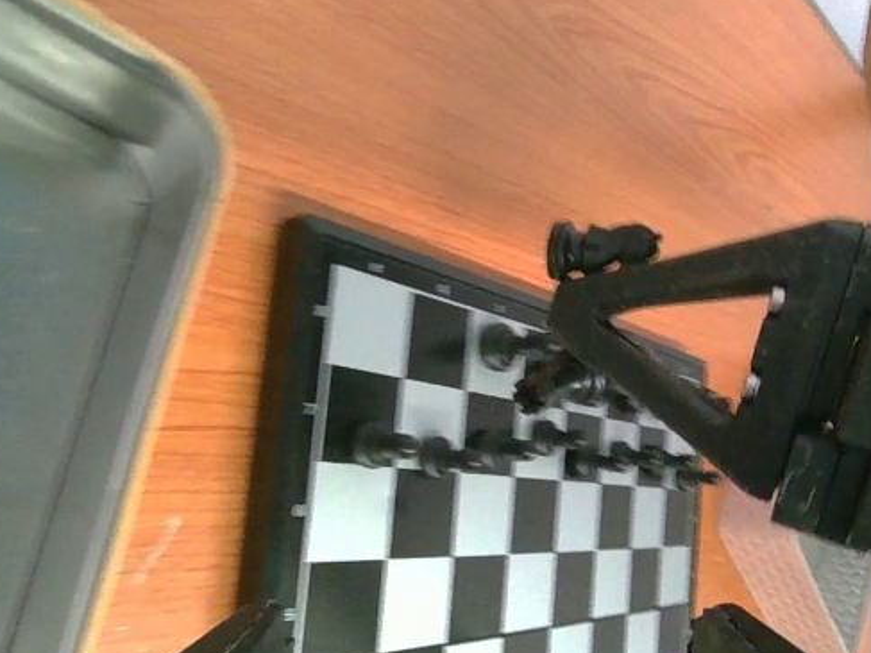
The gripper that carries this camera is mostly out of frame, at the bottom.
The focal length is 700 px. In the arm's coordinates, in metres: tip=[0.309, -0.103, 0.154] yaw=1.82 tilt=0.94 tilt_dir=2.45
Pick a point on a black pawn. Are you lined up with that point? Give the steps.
Black pawn: at (378, 446)
Spot straight below the gripper: (111, 544)
Offset right in the image ≈ 0.072 m
Offset up in the image ≈ 0.027 m
Image right, in the arm's axes = (cos(yaw), sin(yaw)) = (cos(1.82), sin(1.82)) = (-0.247, 0.969)
Image up, in the arm's axes = (-sin(yaw), cos(yaw)) = (-0.969, -0.247)
Move = offset right * image right + offset up * image up = 0.072 * (-0.247, 0.969) + 0.027 * (-0.969, -0.247) = (-0.044, 0.063) m
Target = tip + move = (0.309, -0.103) + (-0.044, 0.063) = (0.265, -0.040) m
Distance to move = sqrt((-0.044)^2 + 0.063^2) = 0.077 m
Lined up (within 0.02 m)? 0.077 >= 0.02, so no
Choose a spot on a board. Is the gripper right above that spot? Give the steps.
Board: at (490, 616)
Spot straight below the gripper: (111, 544)
Offset right in the image ≈ 0.137 m
Offset up in the image ≈ -0.041 m
Image right, in the arm's axes = (cos(yaw), sin(yaw)) = (cos(1.82), sin(1.82)) = (-0.247, 0.969)
Image up, in the arm's axes = (-sin(yaw), cos(yaw)) = (-0.969, -0.247)
Move = offset right * image right + offset up * image up = 0.137 * (-0.247, 0.969) + (-0.041) * (-0.969, -0.247) = (0.006, 0.143) m
Target = tip + move = (0.309, -0.103) + (0.006, 0.143) = (0.315, 0.040) m
Distance to move = sqrt(0.006^2 + 0.143^2) = 0.143 m
Lined up (within 0.02 m)? 0.143 >= 0.02, so no
